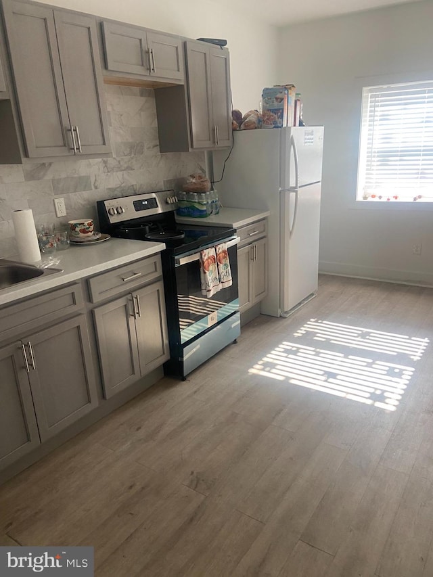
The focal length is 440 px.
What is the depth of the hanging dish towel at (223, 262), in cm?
297.7
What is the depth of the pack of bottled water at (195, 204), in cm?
344.5
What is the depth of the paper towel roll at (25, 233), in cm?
221.9
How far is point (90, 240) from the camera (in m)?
2.64
